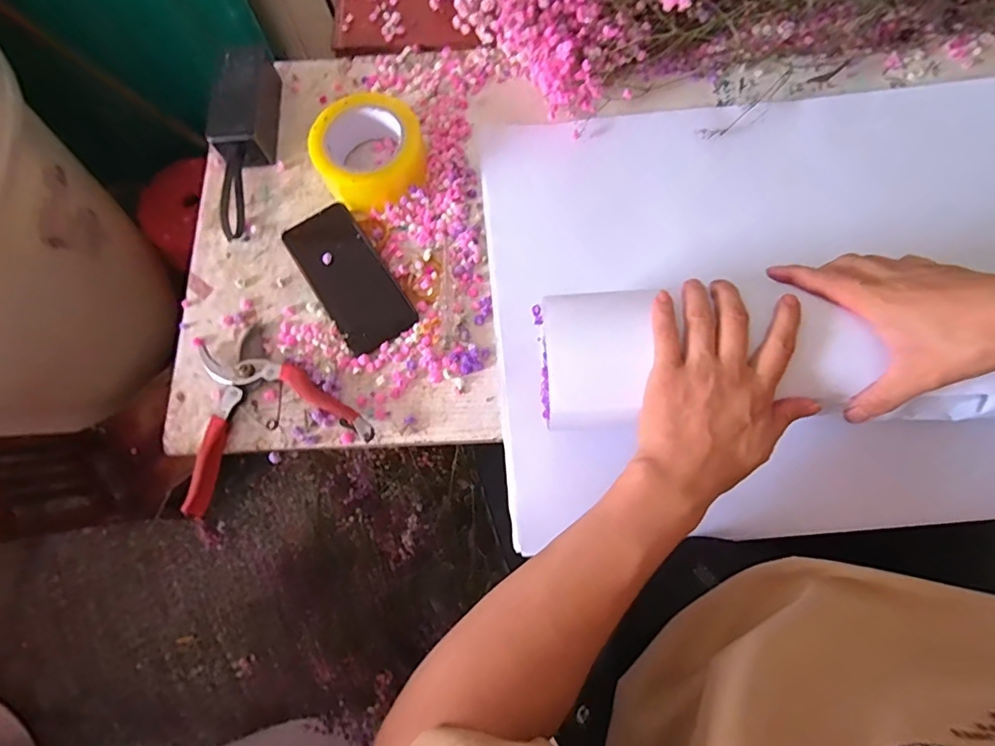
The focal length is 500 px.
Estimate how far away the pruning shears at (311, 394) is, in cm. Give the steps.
Edges: (204, 432), (375, 432)
True span across the line of sight ≈ 15.9 cm
Apparent span = 375 - 204 = 171 px
Distance = focal length · true span / apparent span = 500 · 15.9 / 171 = 46.5 cm
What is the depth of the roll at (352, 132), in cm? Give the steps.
Edges: (366, 91), (366, 212)
True span across the line of sight ≈ 12.7 cm
Apparent span = 212 - 91 = 121 px
Distance = focal length · true span / apparent span = 500 · 12.7 / 121 = 52.5 cm
